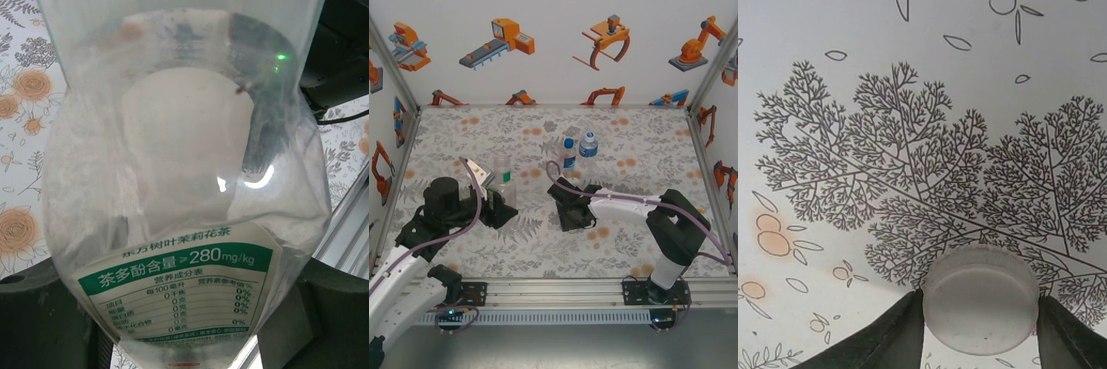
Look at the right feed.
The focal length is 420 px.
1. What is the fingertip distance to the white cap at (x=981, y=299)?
1.4 cm.
